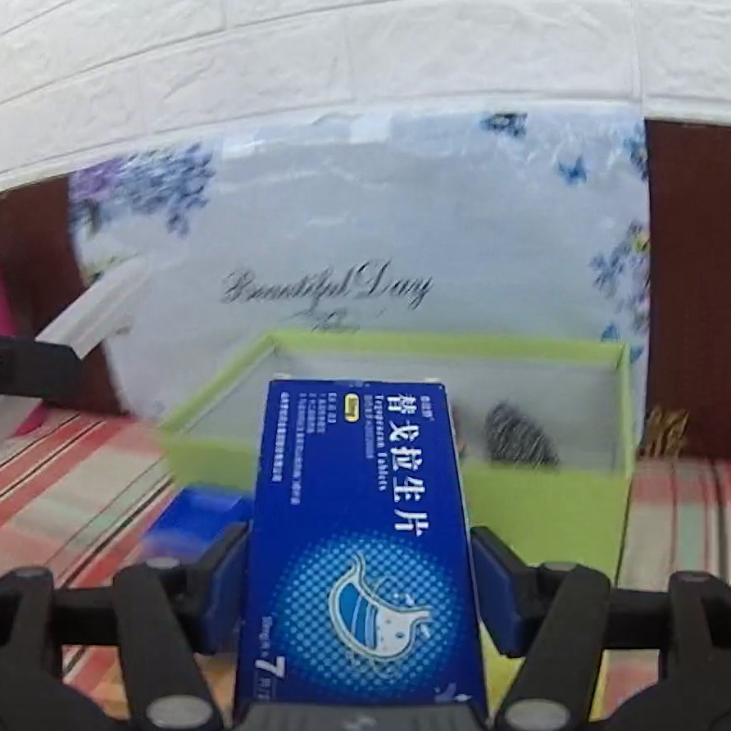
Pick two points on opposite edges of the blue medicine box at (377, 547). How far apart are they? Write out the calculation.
Real span ≈ 4.4 cm
Endpoints: (250, 545), (468, 549)
Span in pixels = √((468 - 250)² + (549 - 545)²) = 218 px
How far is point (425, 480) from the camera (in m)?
0.13
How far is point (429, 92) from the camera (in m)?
0.39
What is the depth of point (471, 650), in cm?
10.4
